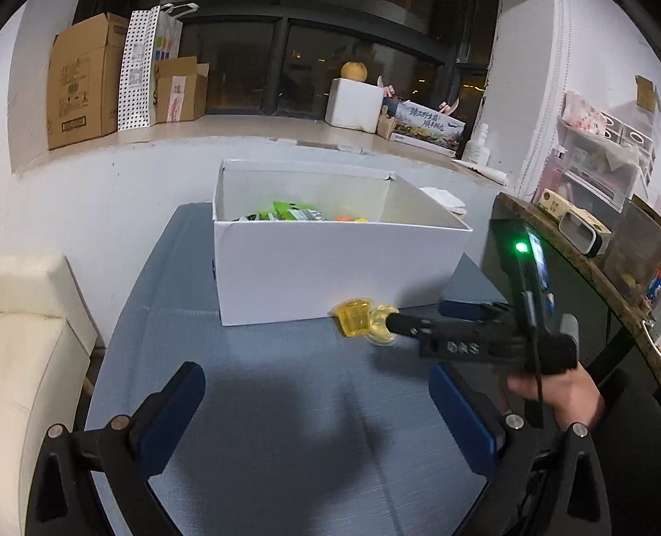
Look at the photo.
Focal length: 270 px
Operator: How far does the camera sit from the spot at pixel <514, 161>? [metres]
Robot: 0.688 m
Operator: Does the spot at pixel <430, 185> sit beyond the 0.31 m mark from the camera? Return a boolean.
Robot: true
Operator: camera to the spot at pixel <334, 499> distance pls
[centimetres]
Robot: 14.6 cm
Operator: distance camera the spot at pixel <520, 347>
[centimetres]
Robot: 14.2 cm
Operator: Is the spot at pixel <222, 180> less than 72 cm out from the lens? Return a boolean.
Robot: true
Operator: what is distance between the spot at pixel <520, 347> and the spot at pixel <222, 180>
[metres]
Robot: 0.384 m
